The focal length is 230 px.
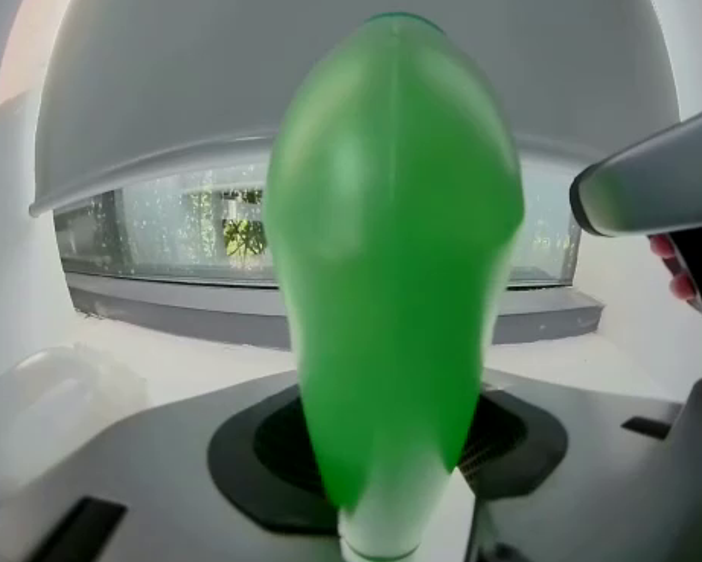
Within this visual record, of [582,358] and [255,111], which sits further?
[582,358]

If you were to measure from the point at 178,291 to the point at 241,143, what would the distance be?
306 millimetres

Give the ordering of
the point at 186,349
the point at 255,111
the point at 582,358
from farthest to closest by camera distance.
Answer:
1. the point at 186,349
2. the point at 582,358
3. the point at 255,111

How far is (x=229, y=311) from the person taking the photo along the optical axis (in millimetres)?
280

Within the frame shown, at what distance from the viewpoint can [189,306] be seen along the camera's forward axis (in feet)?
0.949

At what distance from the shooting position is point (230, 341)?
0.283m

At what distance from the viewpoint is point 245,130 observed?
112mm

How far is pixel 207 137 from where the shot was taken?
11.6cm

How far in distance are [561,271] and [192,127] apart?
0.492 metres

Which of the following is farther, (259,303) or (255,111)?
(259,303)

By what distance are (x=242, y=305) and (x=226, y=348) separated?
5.8 centimetres

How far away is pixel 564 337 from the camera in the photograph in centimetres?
22.3

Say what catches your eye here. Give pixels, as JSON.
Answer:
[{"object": "green bottle", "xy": [396, 247]}]

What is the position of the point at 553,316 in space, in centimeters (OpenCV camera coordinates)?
(25.3, 5.2, 22.6)

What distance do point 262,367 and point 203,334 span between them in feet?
0.348

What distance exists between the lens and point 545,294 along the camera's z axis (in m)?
0.268

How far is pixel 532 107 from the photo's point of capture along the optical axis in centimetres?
8.3

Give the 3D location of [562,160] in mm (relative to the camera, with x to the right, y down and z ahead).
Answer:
(122, -68, 89)
